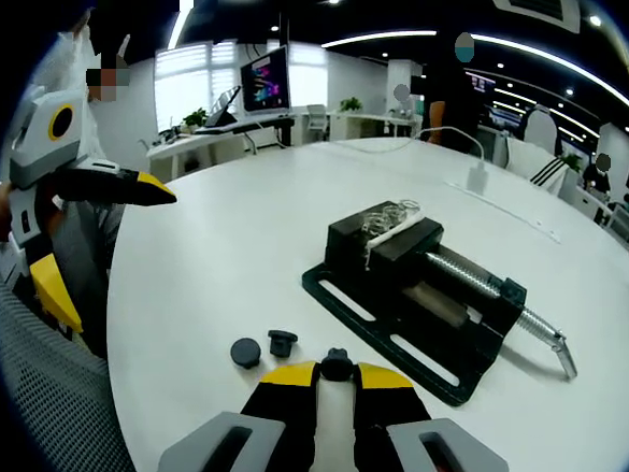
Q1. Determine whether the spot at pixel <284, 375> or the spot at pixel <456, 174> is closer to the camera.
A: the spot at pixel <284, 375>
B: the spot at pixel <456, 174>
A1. A

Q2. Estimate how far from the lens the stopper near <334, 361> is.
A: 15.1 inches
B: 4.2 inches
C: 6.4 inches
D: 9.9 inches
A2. B

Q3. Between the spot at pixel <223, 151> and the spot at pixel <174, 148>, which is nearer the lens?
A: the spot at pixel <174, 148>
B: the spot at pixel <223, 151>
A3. A

